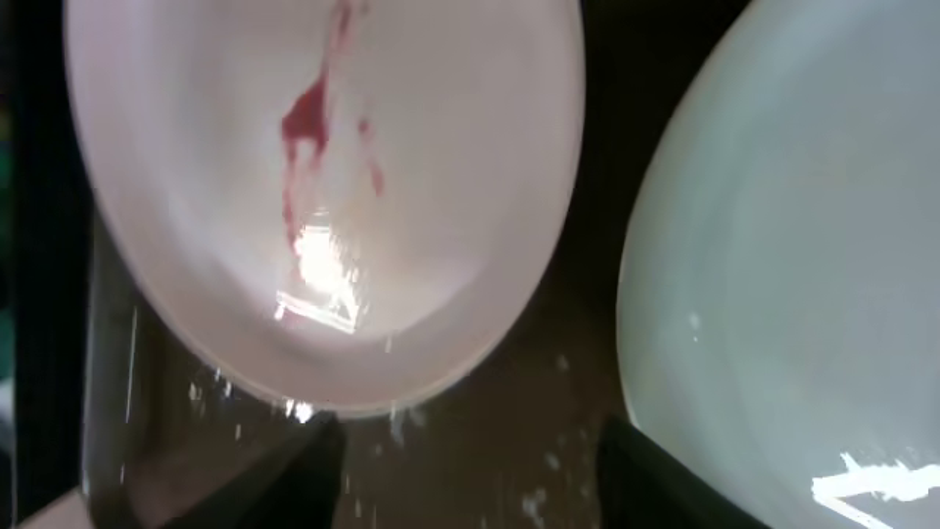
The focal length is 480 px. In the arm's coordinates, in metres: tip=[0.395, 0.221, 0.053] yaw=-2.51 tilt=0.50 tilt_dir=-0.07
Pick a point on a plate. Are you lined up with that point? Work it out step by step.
Plate: pixel (331, 141)
Where the gripper would land: (538, 354)
Gap right in the image: about -0.067 m
Gap up in the image: about 0.066 m
Image right, in the arm's axes = (cos(yaw), sin(yaw)) = (cos(-2.51), sin(-2.51)) = (-0.807, -0.590)
Image up, in the arm's axes = (-sin(yaw), cos(yaw)) = (0.590, -0.807)
Move = gap right * image right + gap up * image up = -0.067 * (-0.807, -0.590) + 0.066 * (0.590, -0.807) = (0.093, -0.014) m
Target = tip + move = (0.395, 0.221) + (0.093, -0.014) = (0.488, 0.207) m
Length of the move = sqrt(0.093^2 + (-0.014)^2) = 0.094 m
Lined up (within 0.02 m)? 0.094 >= 0.02, so no
